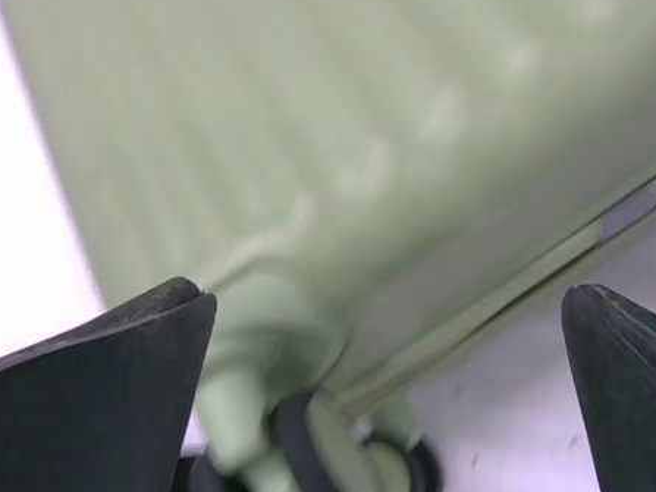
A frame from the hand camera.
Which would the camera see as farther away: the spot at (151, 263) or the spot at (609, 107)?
the spot at (151, 263)
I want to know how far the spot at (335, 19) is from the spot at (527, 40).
About 6.9 cm, straight-line.
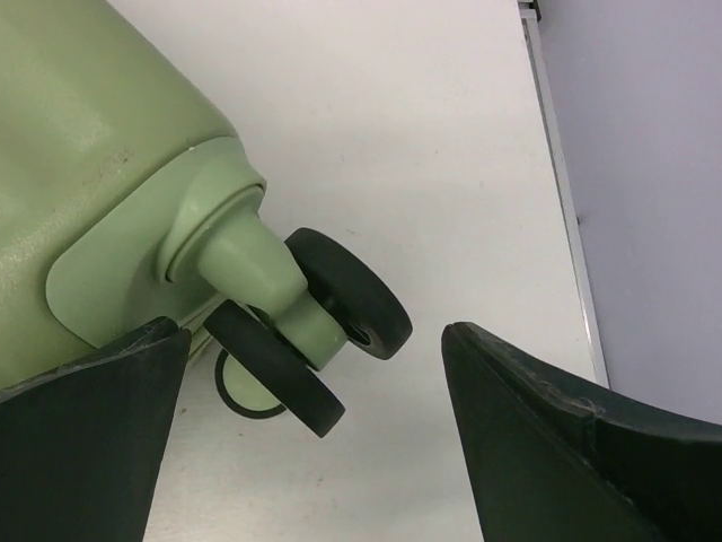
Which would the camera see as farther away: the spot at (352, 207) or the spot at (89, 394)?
the spot at (352, 207)
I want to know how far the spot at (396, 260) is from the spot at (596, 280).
About 20.0 cm, straight-line.
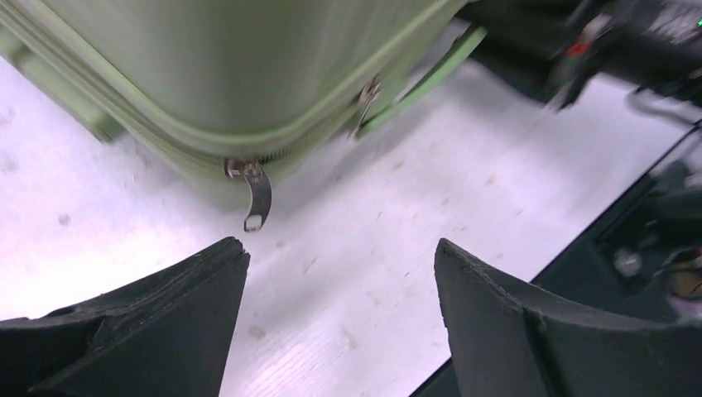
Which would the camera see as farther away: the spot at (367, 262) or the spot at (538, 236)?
the spot at (538, 236)
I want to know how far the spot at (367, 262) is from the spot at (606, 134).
About 33.3 cm, straight-line.
